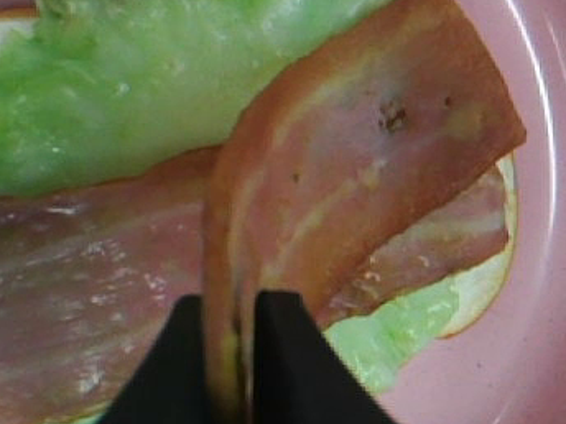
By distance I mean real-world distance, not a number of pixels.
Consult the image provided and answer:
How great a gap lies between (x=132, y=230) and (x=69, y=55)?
37mm

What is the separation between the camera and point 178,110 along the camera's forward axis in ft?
0.539

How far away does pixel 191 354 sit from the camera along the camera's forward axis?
98mm

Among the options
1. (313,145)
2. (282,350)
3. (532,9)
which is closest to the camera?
(282,350)

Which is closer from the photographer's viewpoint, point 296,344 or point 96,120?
point 296,344

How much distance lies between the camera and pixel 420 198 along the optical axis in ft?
0.555

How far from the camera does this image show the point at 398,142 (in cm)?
16.4

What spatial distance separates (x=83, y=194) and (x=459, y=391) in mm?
118

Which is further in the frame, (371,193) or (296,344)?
(371,193)

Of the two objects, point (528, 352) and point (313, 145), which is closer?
point (313, 145)

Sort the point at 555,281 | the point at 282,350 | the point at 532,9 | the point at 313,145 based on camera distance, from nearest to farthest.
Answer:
the point at 282,350 < the point at 313,145 < the point at 532,9 < the point at 555,281

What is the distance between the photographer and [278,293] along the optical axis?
0.390 feet

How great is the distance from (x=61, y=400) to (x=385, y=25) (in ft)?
0.331

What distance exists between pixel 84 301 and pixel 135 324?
11mm

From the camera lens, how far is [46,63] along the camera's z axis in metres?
0.156

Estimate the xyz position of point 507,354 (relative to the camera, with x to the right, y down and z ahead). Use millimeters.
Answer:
(59, 37, 223)

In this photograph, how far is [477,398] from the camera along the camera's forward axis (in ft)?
0.730

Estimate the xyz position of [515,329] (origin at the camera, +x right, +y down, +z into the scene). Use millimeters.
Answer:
(61, 30, 222)

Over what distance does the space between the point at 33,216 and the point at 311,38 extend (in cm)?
6.8

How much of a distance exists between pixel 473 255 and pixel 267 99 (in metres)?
0.060

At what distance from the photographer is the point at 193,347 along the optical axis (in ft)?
0.327

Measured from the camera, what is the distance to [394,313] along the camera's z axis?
0.615 feet

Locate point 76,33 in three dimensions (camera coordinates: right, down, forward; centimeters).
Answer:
(-4.1, -3.5, 15.7)
